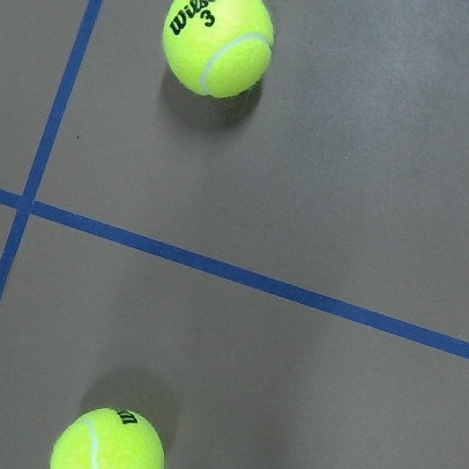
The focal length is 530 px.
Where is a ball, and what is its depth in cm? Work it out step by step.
Position in the image: (216, 41)
Opposite edges: (163, 49), (270, 49)
Apparent span = 270 − 163 = 107 px
True span ≈ 6.5 cm
Distance = focal length × true span ÷ apparent span = 530 × 6.5 ÷ 107 = 32.2 cm
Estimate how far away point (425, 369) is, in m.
0.348
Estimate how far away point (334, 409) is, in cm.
35.4
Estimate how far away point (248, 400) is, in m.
0.360
